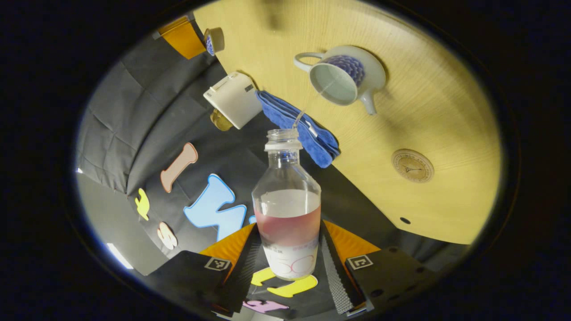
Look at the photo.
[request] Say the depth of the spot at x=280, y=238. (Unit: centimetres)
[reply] roughly 10 centimetres
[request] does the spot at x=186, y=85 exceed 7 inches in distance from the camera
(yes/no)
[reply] yes
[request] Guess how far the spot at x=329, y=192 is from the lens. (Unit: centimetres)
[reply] roughly 51 centimetres
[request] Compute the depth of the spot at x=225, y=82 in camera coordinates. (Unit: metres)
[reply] roughly 0.38 metres
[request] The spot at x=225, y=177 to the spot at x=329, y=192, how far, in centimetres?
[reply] roughly 42 centimetres
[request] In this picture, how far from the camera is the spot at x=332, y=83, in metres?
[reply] roughly 0.14 metres
